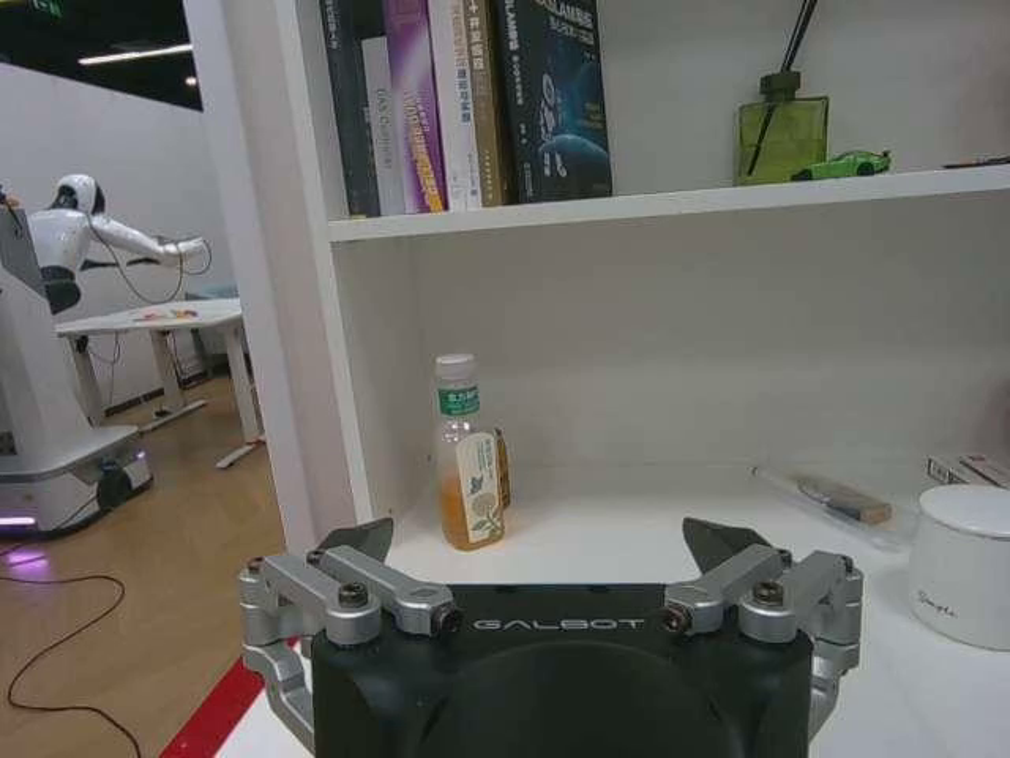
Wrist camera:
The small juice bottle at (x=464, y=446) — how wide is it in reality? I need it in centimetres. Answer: 5.9 centimetres
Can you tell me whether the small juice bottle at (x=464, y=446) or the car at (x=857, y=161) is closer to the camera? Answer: The car
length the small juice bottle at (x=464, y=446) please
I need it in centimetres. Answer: 20.2 centimetres
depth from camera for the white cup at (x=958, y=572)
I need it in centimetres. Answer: 44.3 centimetres
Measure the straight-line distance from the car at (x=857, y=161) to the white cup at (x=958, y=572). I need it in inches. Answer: 12.9 inches
